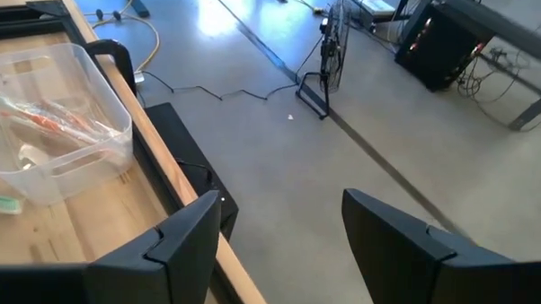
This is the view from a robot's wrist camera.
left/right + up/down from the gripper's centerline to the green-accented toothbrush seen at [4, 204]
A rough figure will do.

Left 29 cm / down 11 cm

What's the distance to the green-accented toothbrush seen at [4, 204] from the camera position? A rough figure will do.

32 cm

